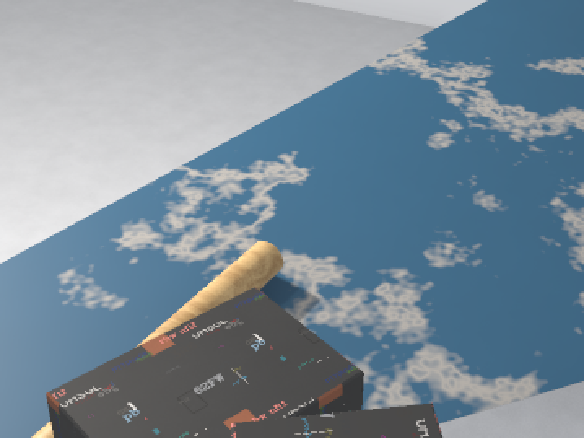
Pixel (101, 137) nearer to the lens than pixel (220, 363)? No.
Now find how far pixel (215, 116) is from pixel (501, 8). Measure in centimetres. Approximately 150.8cm.
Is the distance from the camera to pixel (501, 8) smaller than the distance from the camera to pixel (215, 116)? Yes.
